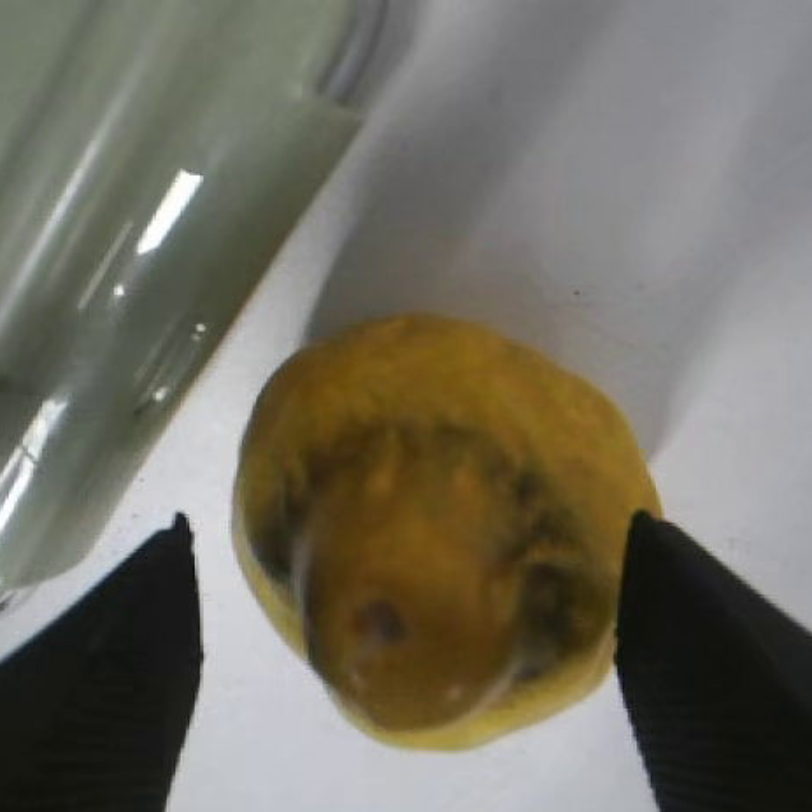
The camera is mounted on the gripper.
### Up or down relative to the camera picture to get the arm pointing at the pear @ (441, 528)?
[A] up
[B] down
A

